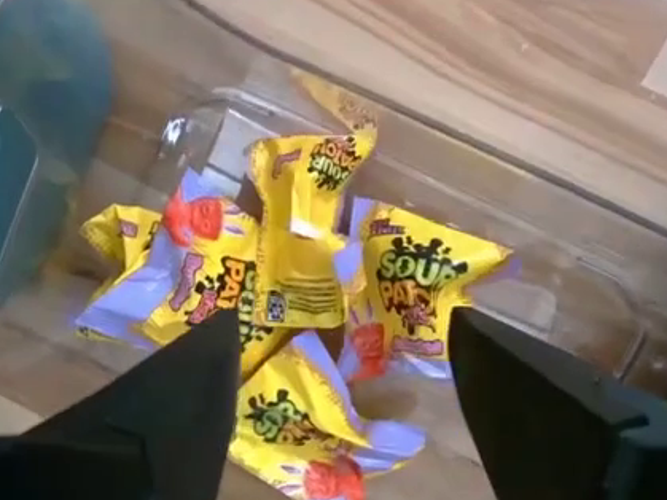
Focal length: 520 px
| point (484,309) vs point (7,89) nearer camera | Point (7,89). |
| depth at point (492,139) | 22.5 cm. |
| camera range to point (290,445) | 23.0 cm. |
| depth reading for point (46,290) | 24.5 cm. |
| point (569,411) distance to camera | 6.8 cm. |
